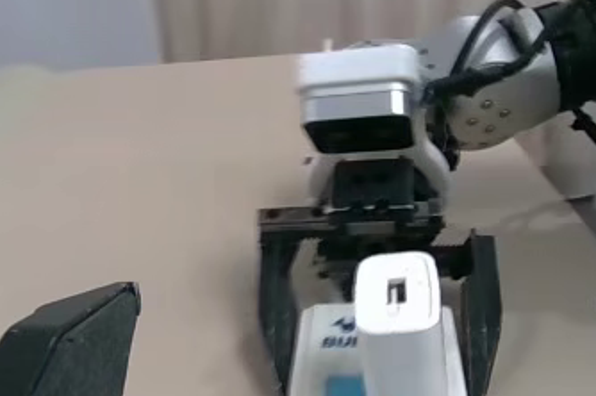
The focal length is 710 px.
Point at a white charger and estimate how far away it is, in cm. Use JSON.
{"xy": [397, 286], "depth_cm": 19.7}
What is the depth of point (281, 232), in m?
0.298
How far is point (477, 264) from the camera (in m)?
0.285
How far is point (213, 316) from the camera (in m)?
0.334
